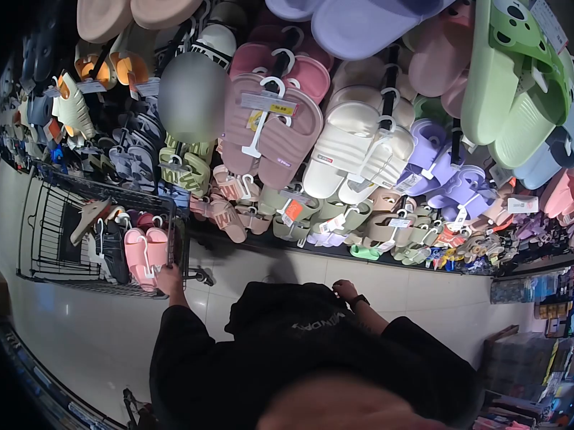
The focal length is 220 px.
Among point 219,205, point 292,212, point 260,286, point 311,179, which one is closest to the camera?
point 311,179

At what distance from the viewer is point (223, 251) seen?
1368 millimetres

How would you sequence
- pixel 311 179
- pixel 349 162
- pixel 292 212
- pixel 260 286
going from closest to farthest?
pixel 349 162 < pixel 311 179 < pixel 260 286 < pixel 292 212

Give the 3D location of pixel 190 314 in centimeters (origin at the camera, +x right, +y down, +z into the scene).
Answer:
(-23.5, 23.5, 44.7)

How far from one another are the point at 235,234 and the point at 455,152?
96.7 centimetres

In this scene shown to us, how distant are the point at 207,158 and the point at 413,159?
0.67 m

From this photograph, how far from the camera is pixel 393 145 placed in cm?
41.6

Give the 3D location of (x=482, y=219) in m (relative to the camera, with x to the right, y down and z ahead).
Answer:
(0.733, 0.022, 0.583)

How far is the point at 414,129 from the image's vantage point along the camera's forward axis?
0.42 metres

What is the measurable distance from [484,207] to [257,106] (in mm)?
708

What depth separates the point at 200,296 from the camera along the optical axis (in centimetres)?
134.1

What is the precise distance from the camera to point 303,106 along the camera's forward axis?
34.3 cm

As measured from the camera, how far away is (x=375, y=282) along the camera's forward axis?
5.241 feet

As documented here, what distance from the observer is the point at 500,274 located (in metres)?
1.44

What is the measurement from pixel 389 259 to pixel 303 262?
0.64m

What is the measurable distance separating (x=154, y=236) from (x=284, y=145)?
1.967 ft

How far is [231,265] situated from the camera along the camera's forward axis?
137.3cm

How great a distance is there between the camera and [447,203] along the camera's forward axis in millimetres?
600

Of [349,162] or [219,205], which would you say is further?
[219,205]

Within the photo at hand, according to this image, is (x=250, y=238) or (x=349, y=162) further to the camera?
(x=250, y=238)

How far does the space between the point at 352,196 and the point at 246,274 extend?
1036 mm

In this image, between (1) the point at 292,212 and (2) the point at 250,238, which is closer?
(1) the point at 292,212

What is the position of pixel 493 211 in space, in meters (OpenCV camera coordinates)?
(0.695, -0.007, 0.496)
